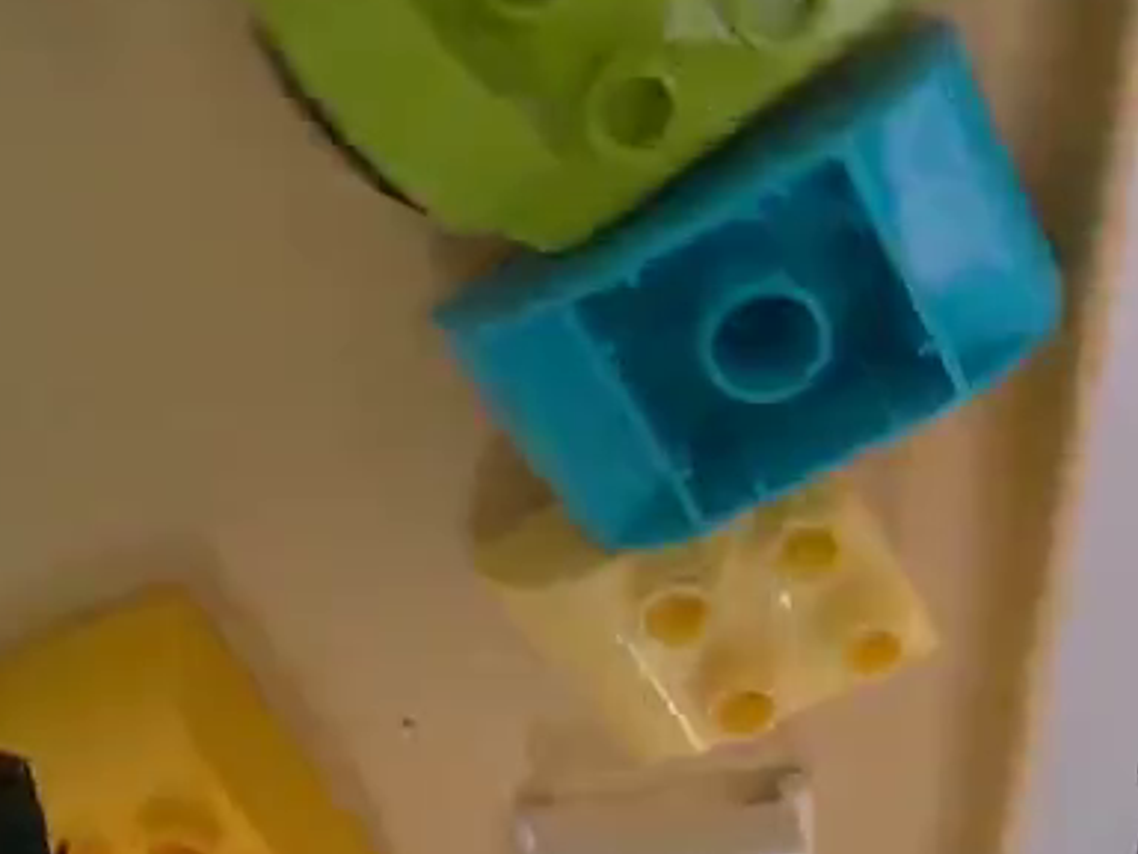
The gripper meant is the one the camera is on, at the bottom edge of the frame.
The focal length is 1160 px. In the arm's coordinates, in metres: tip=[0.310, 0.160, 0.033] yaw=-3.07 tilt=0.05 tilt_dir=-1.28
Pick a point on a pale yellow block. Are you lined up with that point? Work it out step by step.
Pale yellow block: pixel (745, 627)
Going straight down, the gripper lands at: (602, 566)
Offset right in the picture ≈ 0.016 m
Offset up in the picture ≈ -0.009 m
Picture right, in the arm's axes = (cos(yaw), sin(yaw)) = (cos(-3.07), sin(-3.07)) = (-0.997, -0.072)
Picture up, in the arm's axes = (-sin(yaw), cos(yaw)) = (0.072, -0.997)
Move = offset right * picture right + offset up * picture up = 0.016 * (-0.997, -0.072) + (-0.009) * (0.072, -0.997) = (-0.017, 0.008) m
New position = tip + move = (0.310, 0.160) + (-0.017, 0.008) = (0.293, 0.168) m
Distance to move = sqrt((-0.017)^2 + 0.008^2) = 0.019 m
Lined up (within 0.02 m)? 0.019 < 0.02, so yes
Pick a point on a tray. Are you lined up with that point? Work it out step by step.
Tray: pixel (10, 327)
Going straight down, the gripper lands at: (602, 566)
Offset right in the picture ≈ -0.070 m
Offset up in the picture ≈ 0.023 m
Picture right, in the arm's axes = (cos(yaw), sin(yaw)) = (cos(-3.07), sin(-3.07)) = (-0.997, -0.072)
Picture up, in the arm's axes = (-sin(yaw), cos(yaw)) = (0.072, -0.997)
Move = offset right * picture right + offset up * picture up = -0.070 * (-0.997, -0.072) + 0.023 * (0.072, -0.997) = (0.071, -0.018) m
New position = tip + move = (0.310, 0.160) + (0.071, -0.018) = (0.381, 0.142) m
Distance to move = sqrt(0.071^2 + (-0.018)^2) = 0.073 m
Lined up (within 0.02 m)? 0.073 >= 0.02, so no
